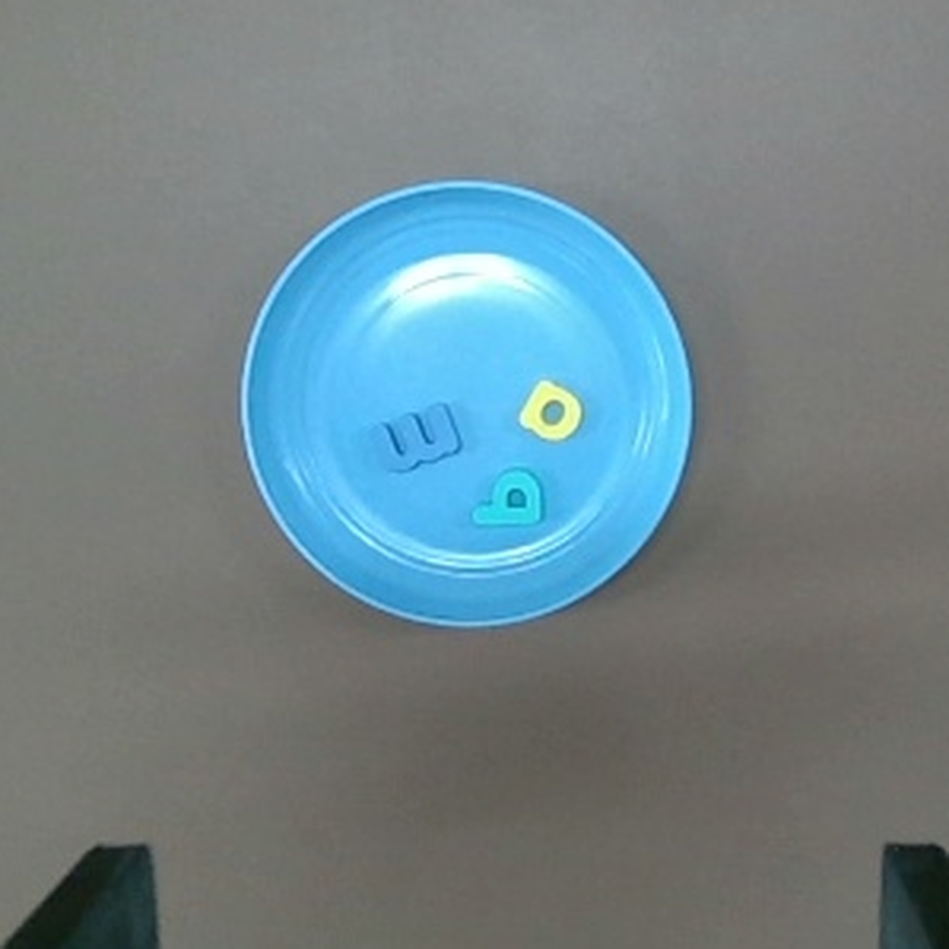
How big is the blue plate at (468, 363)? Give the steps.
Real size: about 19.6 cm
Edge pixels: (245, 403), (690, 403)
Apparent size = 690 - 245 = 445 px
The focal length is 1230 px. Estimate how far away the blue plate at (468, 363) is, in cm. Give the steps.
Distance = focal length * real size / apparent size = 1230 * 19.6 / 445 = 54.2 cm
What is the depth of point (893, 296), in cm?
56.3
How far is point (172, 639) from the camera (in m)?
0.575
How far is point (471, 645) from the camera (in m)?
0.578
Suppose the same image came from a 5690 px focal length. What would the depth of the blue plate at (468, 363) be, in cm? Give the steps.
Distance = focal length * real size / apparent size = 5690 * 19.6 / 445 = 250.6 cm
